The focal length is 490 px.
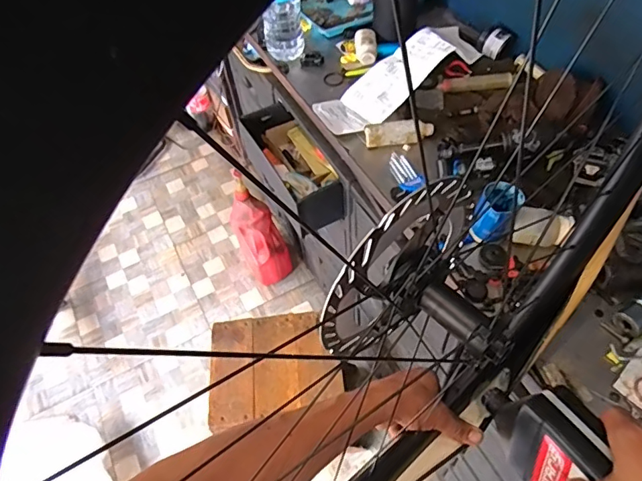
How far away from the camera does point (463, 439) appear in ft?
1.777

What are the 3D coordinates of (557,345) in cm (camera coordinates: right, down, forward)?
(30.3, 13.4, 62.2)

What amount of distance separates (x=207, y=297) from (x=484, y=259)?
120.1cm

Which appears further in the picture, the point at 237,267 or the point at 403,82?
the point at 237,267

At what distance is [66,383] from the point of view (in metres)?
1.536

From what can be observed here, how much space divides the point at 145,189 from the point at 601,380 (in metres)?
1.768

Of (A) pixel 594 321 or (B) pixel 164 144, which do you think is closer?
(A) pixel 594 321

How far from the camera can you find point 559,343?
0.623 metres

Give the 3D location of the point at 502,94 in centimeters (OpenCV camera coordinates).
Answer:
(30.3, -24.3, 81.4)

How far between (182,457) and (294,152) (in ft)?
3.011

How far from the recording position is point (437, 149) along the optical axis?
80.1cm

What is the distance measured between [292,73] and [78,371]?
46.63 inches

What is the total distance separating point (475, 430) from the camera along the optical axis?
1.788 feet

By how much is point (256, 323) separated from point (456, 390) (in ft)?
2.282

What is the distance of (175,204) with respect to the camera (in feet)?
6.375

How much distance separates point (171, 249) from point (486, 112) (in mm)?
1321

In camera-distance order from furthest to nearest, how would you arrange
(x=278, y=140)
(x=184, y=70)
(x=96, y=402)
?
(x=96, y=402)
(x=278, y=140)
(x=184, y=70)

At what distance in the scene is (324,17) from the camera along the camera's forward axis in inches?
42.96

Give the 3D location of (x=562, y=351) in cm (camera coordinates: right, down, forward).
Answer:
(30.8, 14.1, 61.8)

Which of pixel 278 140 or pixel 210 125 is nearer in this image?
pixel 278 140

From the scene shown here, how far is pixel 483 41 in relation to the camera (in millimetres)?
930

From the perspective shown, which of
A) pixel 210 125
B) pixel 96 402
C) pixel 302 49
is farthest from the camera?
pixel 210 125

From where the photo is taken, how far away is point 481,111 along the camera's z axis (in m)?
0.829
